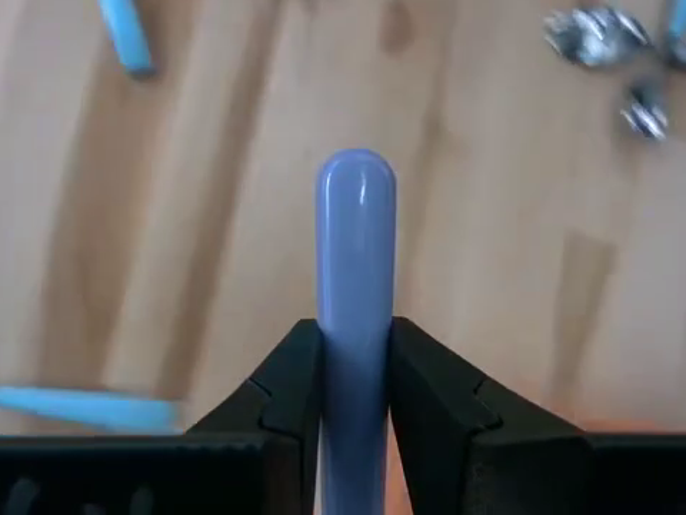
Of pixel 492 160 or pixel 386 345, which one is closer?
pixel 386 345

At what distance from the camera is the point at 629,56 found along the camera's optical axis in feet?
0.92

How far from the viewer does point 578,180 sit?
0.886 ft

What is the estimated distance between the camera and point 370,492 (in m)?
0.10

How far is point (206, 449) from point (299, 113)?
0.759 ft

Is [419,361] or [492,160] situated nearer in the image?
[419,361]

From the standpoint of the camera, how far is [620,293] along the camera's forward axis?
26.8 centimetres

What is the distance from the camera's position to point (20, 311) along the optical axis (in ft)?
0.70

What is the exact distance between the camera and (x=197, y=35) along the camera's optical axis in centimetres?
24.0

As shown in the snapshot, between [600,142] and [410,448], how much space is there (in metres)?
0.26

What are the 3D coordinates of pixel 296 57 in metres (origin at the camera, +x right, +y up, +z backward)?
(-0.025, 0.107, -0.248)

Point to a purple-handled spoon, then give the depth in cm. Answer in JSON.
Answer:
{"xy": [355, 243], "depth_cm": 9.4}

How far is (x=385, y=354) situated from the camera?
0.309 ft

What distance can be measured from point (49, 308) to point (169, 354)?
0.06 meters

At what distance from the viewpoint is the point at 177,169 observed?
0.763ft

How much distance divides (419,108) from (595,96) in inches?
4.19

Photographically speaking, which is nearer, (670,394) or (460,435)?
(460,435)

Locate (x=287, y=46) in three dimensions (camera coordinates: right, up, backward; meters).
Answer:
(-0.030, 0.113, -0.248)
